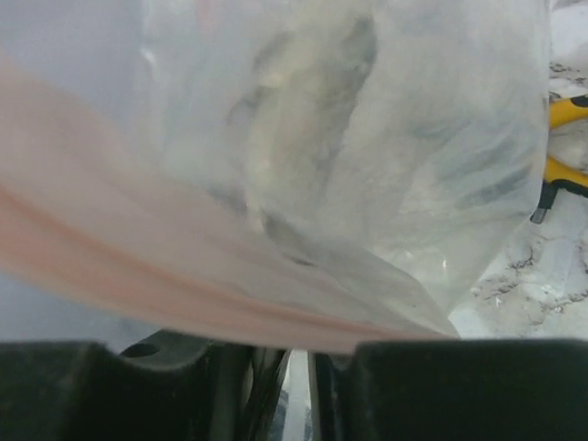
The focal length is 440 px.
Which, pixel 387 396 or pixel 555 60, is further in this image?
pixel 555 60

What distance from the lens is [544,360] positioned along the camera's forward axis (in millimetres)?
33

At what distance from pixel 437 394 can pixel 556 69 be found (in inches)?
10.82

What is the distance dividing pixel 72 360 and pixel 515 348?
0.035 m

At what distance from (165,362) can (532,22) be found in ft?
0.896

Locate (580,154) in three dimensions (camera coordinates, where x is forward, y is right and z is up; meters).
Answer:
(0.242, 0.163, 0.037)

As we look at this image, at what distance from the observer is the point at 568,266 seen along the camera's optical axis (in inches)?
10.06

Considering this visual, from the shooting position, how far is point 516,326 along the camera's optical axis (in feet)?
0.924

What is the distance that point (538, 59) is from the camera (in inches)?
9.66

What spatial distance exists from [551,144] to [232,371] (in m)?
0.244

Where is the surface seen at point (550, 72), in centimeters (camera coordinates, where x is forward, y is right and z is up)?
(24.7, 15.0, 8.6)

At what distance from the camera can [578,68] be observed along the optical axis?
9.35 inches

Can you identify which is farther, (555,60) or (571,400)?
(555,60)

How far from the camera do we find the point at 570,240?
0.253 metres

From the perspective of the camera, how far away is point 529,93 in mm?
245

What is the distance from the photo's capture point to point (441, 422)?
3.0cm

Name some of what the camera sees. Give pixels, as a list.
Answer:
- bag [410, 107]
- zipper [163, 292]

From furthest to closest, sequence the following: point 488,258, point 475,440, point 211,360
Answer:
point 488,258 → point 211,360 → point 475,440
